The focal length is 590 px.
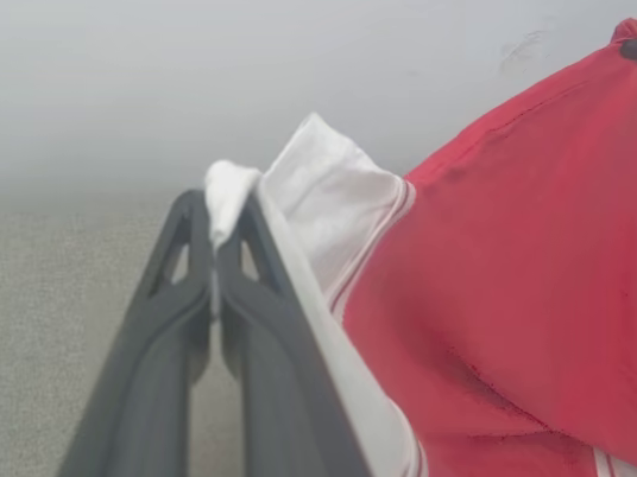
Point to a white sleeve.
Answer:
(309, 195)

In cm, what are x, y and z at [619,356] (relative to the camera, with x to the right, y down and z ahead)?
(18.9, 7.3, 40.6)

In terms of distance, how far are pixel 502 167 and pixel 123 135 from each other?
47.4 cm

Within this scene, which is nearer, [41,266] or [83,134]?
[41,266]

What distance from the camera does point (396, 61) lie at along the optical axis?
2.597 feet

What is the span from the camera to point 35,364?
1.185 ft

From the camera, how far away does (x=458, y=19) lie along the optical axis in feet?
2.599

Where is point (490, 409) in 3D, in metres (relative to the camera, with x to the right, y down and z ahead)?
(0.099, 0.099, 0.372)

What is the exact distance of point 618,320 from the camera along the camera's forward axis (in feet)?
1.328

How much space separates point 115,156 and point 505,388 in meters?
0.511

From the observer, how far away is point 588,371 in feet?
1.299

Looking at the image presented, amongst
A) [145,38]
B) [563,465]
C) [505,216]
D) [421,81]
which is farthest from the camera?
[421,81]

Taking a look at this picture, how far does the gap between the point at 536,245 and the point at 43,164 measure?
535 millimetres

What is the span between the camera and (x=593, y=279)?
1.284ft

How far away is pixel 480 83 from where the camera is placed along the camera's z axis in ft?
2.929

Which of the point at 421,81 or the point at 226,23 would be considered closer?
the point at 226,23

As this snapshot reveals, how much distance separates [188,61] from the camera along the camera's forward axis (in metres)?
0.650

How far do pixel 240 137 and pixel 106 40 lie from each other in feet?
0.729
